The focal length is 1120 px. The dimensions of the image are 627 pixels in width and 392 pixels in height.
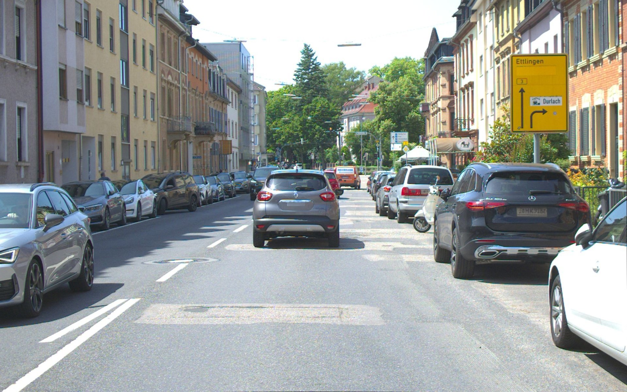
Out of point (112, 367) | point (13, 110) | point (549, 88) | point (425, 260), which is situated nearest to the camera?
point (112, 367)

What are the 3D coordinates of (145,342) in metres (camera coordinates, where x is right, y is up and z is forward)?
(-1.52, -1.37, 10.26)

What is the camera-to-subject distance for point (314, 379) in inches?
333

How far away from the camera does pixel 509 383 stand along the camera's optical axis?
323 inches

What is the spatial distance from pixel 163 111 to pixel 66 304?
52.4 meters

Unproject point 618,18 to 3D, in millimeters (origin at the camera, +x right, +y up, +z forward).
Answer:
(9328, 5229, 33947)

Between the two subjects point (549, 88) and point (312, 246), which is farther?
point (549, 88)

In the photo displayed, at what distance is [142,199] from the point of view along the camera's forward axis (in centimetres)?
3701

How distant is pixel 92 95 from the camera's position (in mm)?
44579

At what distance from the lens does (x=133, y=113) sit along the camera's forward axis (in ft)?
184

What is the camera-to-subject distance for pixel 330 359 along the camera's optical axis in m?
9.37

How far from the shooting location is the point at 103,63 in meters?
48.6

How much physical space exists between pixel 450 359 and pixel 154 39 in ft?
180

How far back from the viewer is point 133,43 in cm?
5605

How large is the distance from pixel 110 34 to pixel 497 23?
2545 centimetres

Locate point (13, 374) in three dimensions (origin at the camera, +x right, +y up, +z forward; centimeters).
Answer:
(-235, -143, 885)

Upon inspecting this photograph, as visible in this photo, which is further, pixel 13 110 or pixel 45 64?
pixel 45 64

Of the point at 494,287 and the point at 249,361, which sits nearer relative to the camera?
the point at 249,361

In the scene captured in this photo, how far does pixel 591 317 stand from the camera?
861 cm

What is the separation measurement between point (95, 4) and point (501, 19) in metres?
26.8

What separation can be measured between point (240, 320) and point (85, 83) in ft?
108

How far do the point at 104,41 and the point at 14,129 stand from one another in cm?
1379

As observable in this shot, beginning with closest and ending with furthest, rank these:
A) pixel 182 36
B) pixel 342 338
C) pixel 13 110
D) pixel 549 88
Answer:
pixel 342 338, pixel 549 88, pixel 13 110, pixel 182 36
